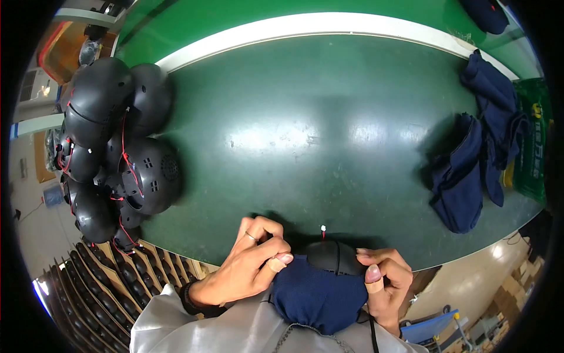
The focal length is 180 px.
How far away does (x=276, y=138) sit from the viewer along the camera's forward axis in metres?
0.239

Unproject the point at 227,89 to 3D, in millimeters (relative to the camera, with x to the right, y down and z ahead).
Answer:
(-82, -116, 233)

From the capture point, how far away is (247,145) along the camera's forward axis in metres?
0.249

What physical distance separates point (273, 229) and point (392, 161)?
0.615 ft

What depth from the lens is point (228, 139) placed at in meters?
0.250

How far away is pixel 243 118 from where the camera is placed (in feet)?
0.789

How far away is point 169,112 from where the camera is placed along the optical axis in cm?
25.5

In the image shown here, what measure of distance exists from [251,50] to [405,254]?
40.8cm

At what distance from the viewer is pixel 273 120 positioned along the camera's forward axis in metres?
0.235

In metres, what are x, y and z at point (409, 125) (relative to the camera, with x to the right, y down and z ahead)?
(0.171, -0.060, 0.197)

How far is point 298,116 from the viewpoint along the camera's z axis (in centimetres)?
22.7

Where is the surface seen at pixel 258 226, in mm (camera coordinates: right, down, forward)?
(-34, 74, 229)

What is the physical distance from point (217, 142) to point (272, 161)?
8.9 cm

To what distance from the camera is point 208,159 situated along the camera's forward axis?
26.6 cm

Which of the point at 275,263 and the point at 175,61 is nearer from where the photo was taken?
the point at 275,263

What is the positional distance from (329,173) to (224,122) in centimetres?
16.3

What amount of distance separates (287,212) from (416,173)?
19.9cm

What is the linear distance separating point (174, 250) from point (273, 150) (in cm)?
35.2

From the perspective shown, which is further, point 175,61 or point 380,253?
point 175,61

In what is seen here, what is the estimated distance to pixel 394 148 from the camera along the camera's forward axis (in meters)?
0.208
